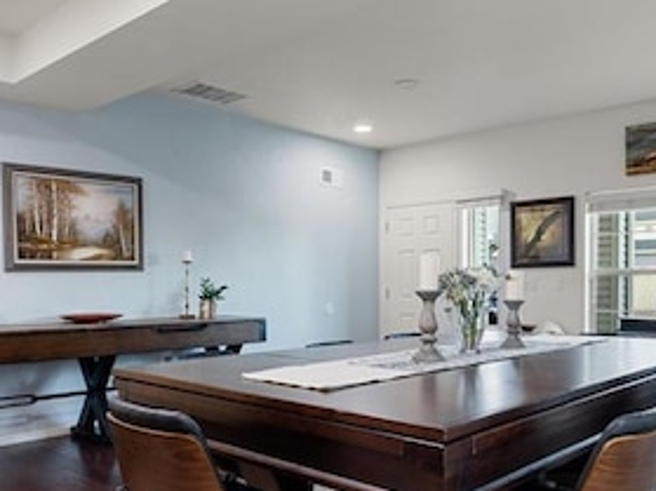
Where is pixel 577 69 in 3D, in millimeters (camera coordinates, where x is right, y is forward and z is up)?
(1779, 4737, 1240)

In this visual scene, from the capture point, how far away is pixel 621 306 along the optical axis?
581 cm

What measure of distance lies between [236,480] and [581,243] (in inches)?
180

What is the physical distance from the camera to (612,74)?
15.8 feet

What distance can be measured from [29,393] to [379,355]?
3188 mm

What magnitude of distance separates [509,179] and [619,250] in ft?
4.05

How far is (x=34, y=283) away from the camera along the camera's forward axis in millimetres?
4856

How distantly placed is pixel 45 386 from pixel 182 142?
2.24m

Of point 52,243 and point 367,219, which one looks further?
point 367,219

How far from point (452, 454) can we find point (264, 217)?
5.04m

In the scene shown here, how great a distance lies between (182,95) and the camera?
5.55 m

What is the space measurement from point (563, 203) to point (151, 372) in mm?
4690

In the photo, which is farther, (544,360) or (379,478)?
(544,360)

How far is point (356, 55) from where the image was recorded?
14.8 feet

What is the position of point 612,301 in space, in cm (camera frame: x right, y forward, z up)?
(258, 588, -52)

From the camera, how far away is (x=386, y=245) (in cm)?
744

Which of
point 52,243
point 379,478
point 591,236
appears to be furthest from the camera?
point 591,236

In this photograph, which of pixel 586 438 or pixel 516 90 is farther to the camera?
pixel 516 90

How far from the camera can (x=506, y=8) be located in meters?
3.72

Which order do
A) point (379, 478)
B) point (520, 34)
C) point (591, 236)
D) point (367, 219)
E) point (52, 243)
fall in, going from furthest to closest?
point (367, 219) → point (591, 236) → point (52, 243) → point (520, 34) → point (379, 478)

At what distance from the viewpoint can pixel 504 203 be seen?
253 inches

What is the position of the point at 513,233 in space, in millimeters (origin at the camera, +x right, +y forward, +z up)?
(1818, 6403, 103)

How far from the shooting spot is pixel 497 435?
155 centimetres
